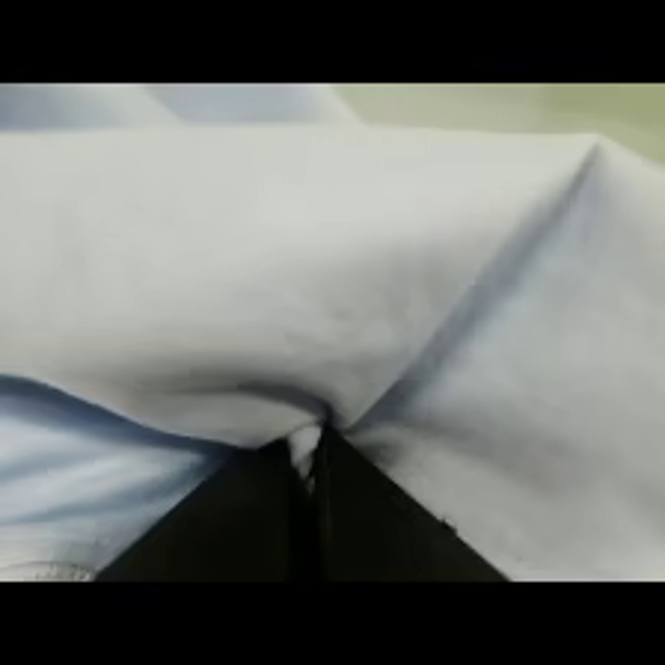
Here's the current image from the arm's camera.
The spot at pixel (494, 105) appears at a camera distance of 5.3in.
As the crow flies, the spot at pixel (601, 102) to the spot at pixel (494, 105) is 0.8in.
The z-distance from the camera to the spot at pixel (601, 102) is 5.3in.
